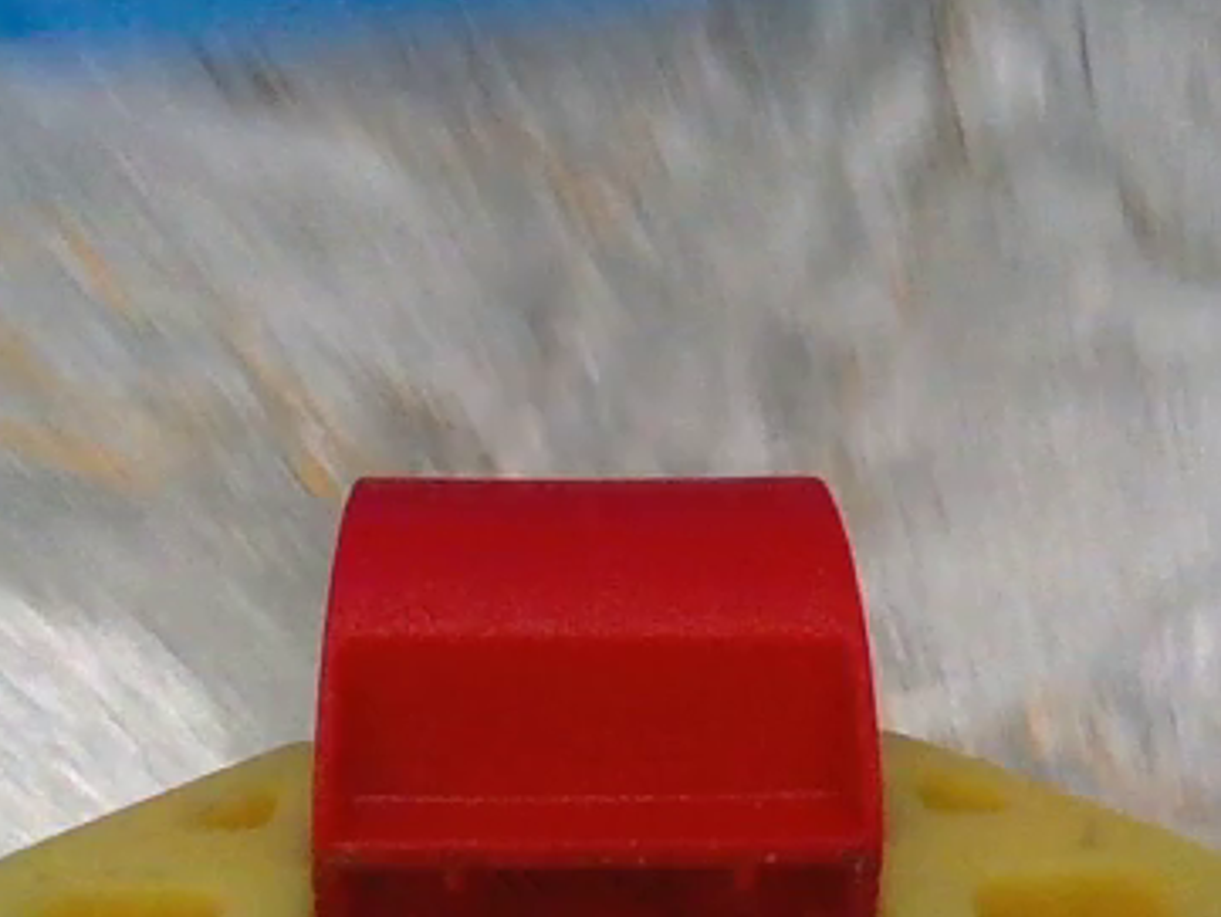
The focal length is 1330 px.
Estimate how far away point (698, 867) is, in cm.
6.7
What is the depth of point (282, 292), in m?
0.160
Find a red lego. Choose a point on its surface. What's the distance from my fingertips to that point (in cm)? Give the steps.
Where the fingertips would meet: at (591, 809), depth ≈ 9.3 cm
Red lego: at (596, 732), depth ≈ 6.8 cm
Forward = object depth - fingertip depth = 6.8 - 9.3 = -2.5 cm
Right of the fingertips ≈ 0.0 cm
Down from the fingertips ≈ -1.4 cm
Distance = √(forward² + right² + down²) = √((-2.5)² + 0.0² + (-1.4)²) = 2.9 cm
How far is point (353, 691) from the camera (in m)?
0.068
